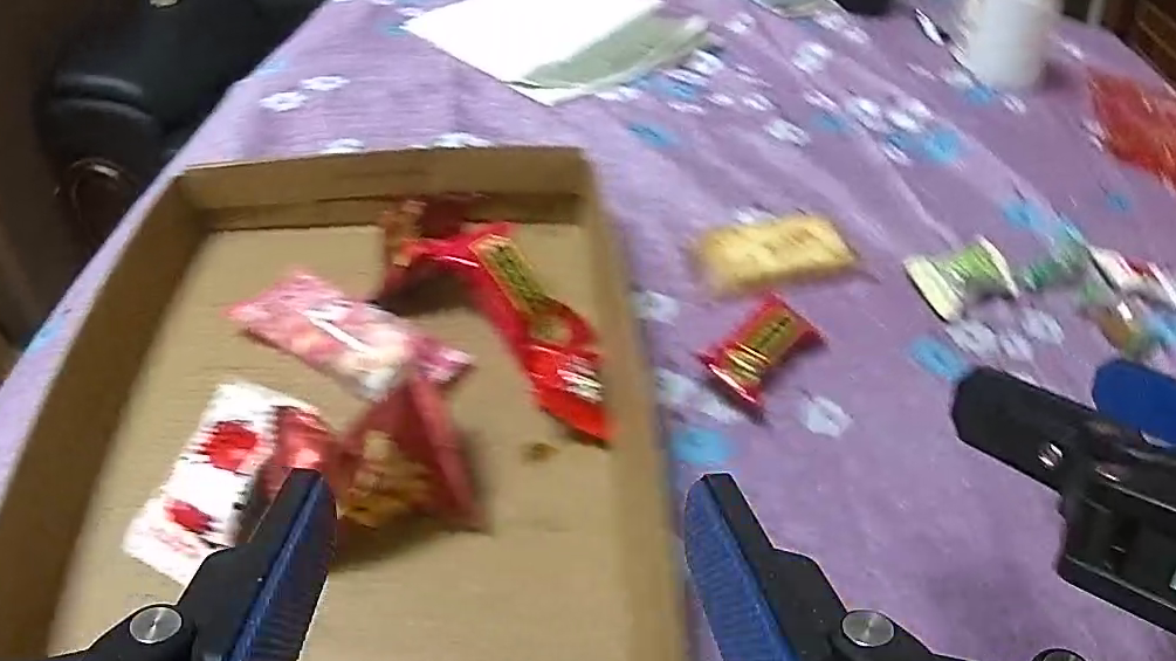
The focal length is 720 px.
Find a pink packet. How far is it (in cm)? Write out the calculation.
Pixel: (311, 318)
Edges: (330, 373), (368, 303)
Apparent span = √((368 - 330)² + (373 - 303)²) = 80 px
Actual span ≈ 3.0 cm
Depth = focal length · actual span / apparent span = 720 · 3.0 / 80 = 27.0 cm
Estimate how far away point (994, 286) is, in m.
0.294
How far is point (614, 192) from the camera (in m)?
0.369
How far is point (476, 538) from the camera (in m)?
0.225
